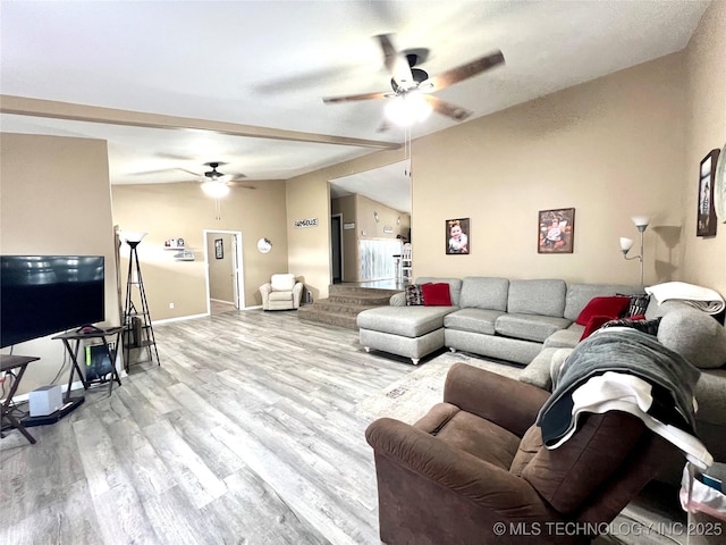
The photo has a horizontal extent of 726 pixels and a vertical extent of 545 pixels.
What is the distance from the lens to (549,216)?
13.4ft

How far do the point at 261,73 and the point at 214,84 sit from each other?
483 mm

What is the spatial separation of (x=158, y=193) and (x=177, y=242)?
107 centimetres

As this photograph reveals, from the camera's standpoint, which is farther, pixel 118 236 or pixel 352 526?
pixel 118 236

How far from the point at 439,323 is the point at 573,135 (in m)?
2.91

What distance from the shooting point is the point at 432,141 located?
521 cm

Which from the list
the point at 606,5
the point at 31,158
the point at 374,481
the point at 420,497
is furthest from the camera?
the point at 31,158

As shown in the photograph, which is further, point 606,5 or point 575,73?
point 575,73

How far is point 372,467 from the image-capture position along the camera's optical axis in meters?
2.03

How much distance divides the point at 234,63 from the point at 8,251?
9.56 feet

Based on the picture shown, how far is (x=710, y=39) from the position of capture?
2322 mm

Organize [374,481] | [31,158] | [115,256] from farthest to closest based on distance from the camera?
1. [115,256]
2. [31,158]
3. [374,481]

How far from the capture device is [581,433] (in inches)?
36.8

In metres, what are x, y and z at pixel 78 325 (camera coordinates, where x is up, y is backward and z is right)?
(-0.52, -2.98, -2.79)

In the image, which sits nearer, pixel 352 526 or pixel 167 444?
pixel 352 526

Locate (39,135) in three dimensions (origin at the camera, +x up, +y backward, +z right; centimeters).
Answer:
(142, -314, -335)

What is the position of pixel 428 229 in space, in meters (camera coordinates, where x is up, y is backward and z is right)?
(0.76, -5.43, 1.17)

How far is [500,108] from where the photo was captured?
4273 millimetres

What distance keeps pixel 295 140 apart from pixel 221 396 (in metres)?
3.45

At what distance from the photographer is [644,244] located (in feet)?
11.3

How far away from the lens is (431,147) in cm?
523

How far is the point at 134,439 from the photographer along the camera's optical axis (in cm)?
241

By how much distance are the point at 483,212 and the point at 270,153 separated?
12.0 feet
